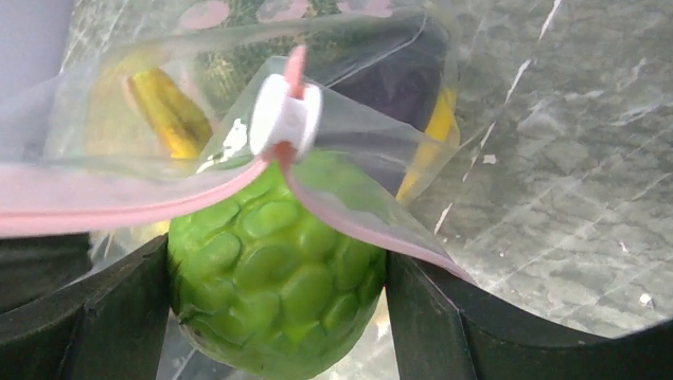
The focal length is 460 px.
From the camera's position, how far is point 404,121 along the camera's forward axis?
22.6cm

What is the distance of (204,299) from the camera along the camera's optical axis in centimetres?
11.8

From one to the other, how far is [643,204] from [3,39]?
63.8 centimetres

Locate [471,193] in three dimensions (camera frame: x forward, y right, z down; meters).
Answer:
(0.305, 0.086, 0.002)

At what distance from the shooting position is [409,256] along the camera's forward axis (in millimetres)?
120

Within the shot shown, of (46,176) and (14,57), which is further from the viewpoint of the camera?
(14,57)

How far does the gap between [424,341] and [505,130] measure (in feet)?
0.73

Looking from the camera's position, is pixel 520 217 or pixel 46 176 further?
pixel 520 217

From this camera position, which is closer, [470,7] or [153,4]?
[470,7]

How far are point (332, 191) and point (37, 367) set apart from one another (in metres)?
0.08

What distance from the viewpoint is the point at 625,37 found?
0.26m

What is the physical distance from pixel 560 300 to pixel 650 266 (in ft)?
0.16

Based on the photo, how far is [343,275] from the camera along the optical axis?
0.12 metres

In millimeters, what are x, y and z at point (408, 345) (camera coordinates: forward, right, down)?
(112, 17, 38)

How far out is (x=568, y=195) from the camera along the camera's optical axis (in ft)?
0.91

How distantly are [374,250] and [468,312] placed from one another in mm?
51

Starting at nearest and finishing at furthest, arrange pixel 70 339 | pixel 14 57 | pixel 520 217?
pixel 70 339
pixel 520 217
pixel 14 57

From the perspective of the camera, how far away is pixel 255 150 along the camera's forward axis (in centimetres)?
10.4

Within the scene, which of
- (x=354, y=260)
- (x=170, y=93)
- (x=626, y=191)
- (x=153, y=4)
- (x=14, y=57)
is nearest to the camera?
(x=354, y=260)

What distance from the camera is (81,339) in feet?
0.25

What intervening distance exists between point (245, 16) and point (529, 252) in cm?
21.4

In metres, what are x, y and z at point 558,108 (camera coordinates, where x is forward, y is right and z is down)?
(0.277, 0.128, -0.048)

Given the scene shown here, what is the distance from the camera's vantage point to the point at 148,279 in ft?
0.36
